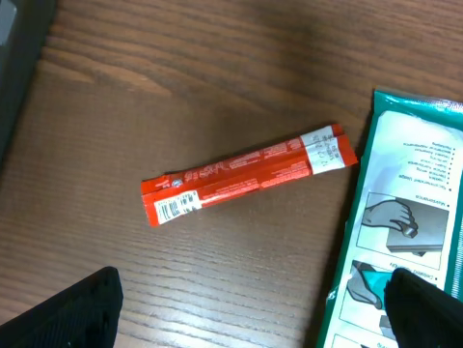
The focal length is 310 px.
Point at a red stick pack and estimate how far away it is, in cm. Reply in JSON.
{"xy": [178, 192], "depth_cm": 22.9}
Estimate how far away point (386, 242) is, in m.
0.201
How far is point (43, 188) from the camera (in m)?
0.232
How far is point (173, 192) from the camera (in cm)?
23.0
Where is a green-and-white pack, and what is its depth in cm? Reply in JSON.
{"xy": [453, 216], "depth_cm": 19.9}
